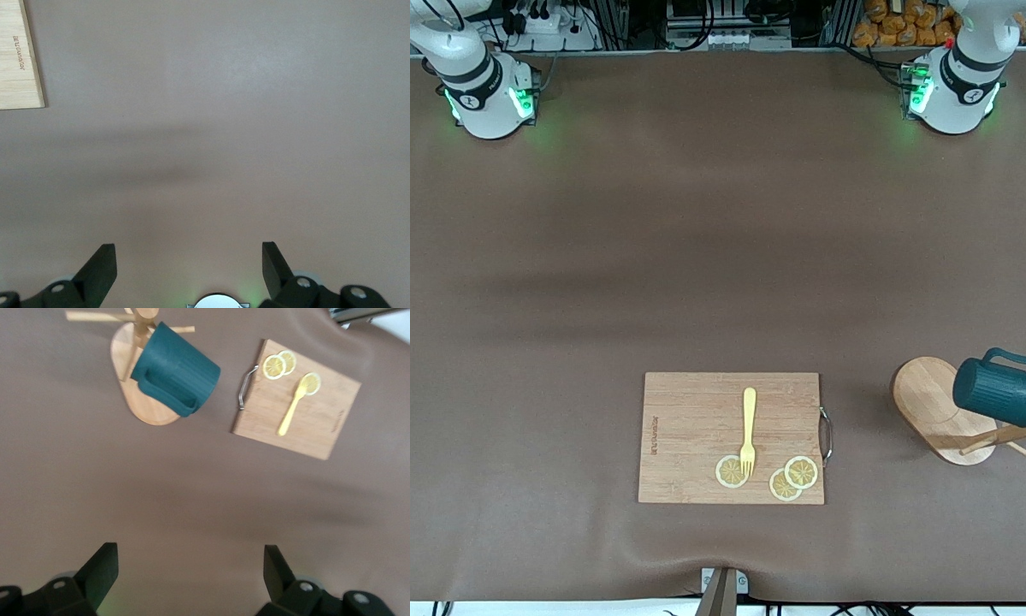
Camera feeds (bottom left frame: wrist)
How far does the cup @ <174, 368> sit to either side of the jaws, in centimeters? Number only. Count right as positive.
-2.2

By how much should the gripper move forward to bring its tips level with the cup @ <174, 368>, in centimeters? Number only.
9.4

